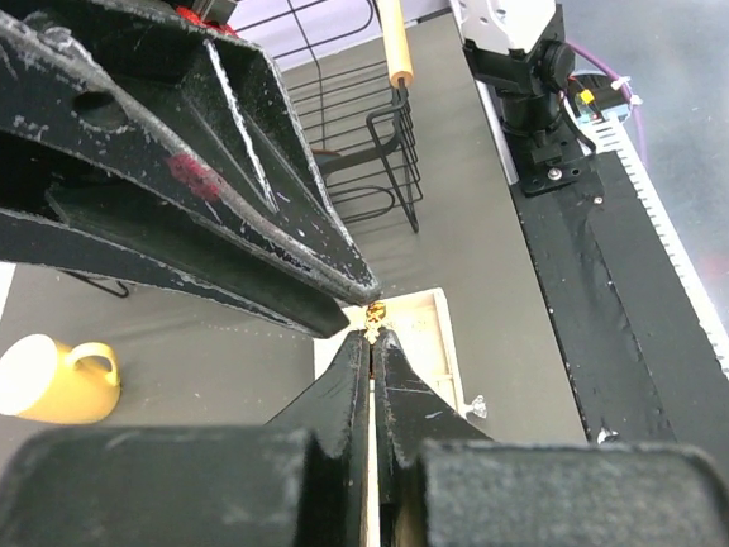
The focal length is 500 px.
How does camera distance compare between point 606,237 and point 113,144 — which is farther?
point 606,237

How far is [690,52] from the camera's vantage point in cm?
54.0

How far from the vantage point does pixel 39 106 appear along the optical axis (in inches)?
3.52

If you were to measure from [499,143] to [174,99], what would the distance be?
49.3cm

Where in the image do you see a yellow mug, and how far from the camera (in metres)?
[53, 377], 0.478 metres

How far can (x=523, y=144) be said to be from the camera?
539 mm

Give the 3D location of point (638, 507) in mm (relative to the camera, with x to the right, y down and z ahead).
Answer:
(17, 15, 30)

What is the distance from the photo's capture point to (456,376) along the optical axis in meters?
0.438

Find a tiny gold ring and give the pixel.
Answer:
(375, 312)

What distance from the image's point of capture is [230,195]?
0.113 metres

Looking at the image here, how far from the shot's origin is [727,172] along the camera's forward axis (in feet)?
1.527

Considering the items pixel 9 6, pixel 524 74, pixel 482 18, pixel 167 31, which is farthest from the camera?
pixel 524 74

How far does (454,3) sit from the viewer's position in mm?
698

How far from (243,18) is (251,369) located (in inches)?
20.96

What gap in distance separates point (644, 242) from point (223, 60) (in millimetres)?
442

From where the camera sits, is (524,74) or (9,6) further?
(524,74)

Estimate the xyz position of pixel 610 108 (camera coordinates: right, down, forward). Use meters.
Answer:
(0.270, -0.181, 0.538)

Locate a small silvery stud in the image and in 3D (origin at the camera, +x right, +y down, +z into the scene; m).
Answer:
[476, 409], at (0.098, 0.119, 0.430)

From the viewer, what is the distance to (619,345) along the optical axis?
424mm

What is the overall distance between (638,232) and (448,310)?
194mm
